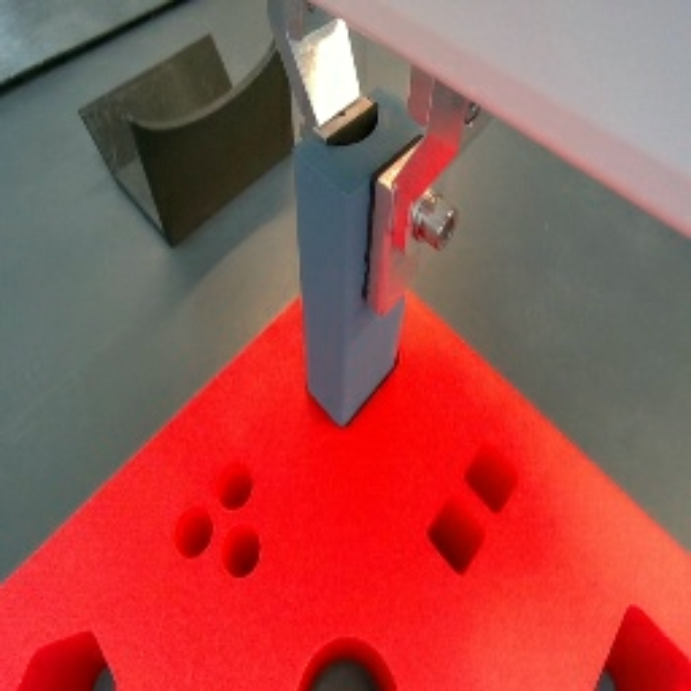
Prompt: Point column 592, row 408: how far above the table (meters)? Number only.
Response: 0.000

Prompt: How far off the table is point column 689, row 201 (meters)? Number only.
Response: 0.179

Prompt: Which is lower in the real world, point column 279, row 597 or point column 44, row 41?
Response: point column 44, row 41

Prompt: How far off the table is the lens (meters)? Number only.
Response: 0.216

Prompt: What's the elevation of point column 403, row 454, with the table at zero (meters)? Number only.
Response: 0.049

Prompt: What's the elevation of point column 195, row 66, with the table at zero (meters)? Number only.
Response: 0.029

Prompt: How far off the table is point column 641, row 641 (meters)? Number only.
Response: 0.037

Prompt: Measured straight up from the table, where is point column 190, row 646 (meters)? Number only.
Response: 0.050

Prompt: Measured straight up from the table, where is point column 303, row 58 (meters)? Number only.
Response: 0.157

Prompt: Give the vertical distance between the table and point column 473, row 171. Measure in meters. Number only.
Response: 0.000

